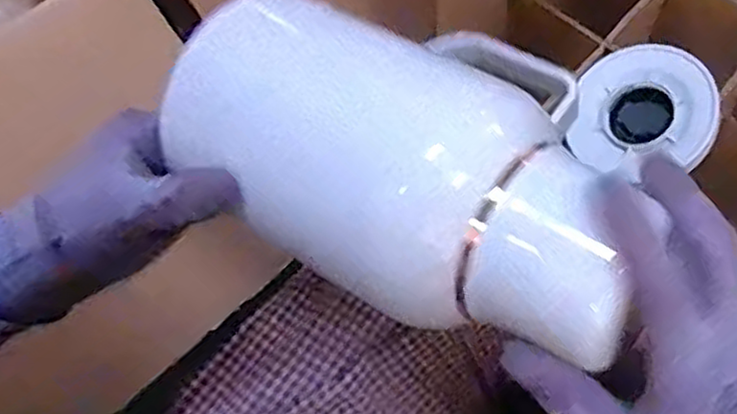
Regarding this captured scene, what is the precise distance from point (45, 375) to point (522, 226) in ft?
1.331

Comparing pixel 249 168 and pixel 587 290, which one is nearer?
pixel 587 290

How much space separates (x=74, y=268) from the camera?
378 mm

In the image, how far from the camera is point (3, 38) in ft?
1.764

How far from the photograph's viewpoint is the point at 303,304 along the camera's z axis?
497 millimetres

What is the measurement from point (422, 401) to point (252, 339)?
117 millimetres

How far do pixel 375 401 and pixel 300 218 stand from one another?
172 mm

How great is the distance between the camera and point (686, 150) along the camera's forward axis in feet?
1.769

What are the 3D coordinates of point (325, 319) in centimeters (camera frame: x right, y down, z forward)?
(-2.5, 7.1, 48.6)

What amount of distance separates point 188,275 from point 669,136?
0.388 m

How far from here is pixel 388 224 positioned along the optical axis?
13.02 inches

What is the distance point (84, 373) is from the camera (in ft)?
1.883

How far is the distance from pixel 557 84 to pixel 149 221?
0.701 ft

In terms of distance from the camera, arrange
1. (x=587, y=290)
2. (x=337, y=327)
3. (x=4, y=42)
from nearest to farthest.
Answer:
(x=587, y=290), (x=337, y=327), (x=4, y=42)

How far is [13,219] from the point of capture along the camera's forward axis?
38.3cm

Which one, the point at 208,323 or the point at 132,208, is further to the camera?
the point at 208,323

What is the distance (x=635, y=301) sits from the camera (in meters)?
0.275

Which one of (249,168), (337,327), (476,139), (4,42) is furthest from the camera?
(4,42)

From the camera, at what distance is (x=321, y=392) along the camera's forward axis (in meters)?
0.469

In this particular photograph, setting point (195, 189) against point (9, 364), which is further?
point (9, 364)

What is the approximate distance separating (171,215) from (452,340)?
0.204 m

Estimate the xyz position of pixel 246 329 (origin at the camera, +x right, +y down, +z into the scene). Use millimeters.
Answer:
(-77, 79, 511)

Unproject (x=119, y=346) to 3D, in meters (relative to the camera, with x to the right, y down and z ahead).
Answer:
(-0.176, 0.099, 0.581)
